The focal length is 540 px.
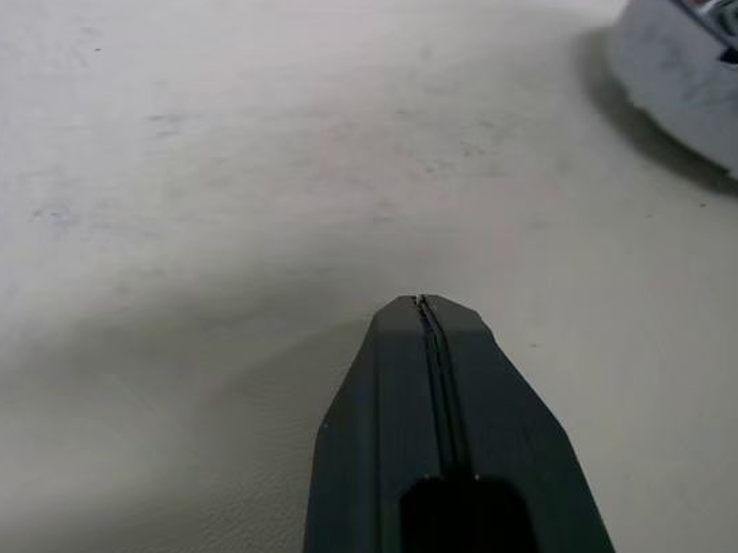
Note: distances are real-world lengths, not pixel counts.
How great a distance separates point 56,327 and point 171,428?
33 millimetres

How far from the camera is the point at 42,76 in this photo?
15.5 centimetres

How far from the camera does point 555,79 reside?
17.6 cm

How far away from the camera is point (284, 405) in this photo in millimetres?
97

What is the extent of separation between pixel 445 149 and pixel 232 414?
91 mm

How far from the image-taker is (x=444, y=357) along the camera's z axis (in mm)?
73

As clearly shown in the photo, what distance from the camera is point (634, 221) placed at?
0.450 feet

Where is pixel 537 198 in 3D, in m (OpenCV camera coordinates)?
(0.044, -0.020, 0.139)

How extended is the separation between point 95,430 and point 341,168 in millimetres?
82

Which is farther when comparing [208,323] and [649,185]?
[649,185]

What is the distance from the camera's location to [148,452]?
9.1 cm

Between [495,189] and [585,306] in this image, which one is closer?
[585,306]

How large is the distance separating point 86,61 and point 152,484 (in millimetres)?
133

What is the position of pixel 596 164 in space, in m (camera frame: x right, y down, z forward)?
(0.064, -0.032, 0.150)

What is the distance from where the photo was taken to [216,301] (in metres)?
0.111

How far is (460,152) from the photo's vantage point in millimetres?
148

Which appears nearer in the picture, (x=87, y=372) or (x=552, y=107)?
(x=87, y=372)
